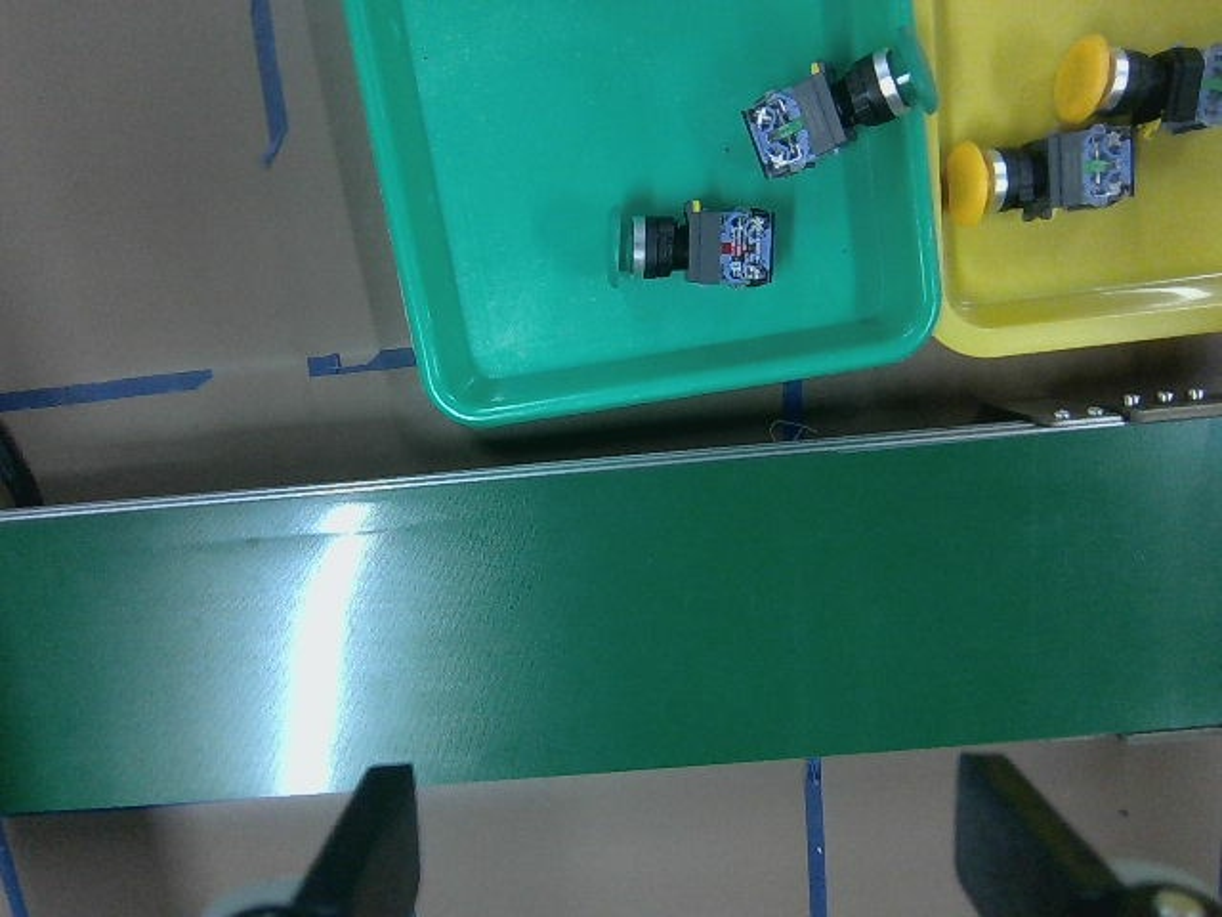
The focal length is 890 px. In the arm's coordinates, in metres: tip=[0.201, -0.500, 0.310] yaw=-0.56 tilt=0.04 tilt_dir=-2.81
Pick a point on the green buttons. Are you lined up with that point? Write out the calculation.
Green buttons: at (699, 245)
Where the gripper would land: (656, 509)
Error right in the picture: about 0.021 m
Error up in the picture: about 0.118 m
Picture right, in the arm's axes = (cos(yaw), sin(yaw)) = (cos(-0.56), sin(-0.56)) = (0.847, -0.531)
Picture up, in the arm's axes = (-sin(yaw), cos(yaw)) = (0.531, 0.847)
Move = error right * picture right + error up * picture up = 0.021 * (0.847, -0.531) + 0.118 * (0.531, 0.847) = (0.080, 0.089) m
New position = tip + move = (0.201, -0.500) + (0.080, 0.089) = (0.281, -0.411) m
Distance to move = sqrt(0.080^2 + 0.089^2) = 0.120 m
Lined up (within 0.02 m)? 0.120 >= 0.02, so no
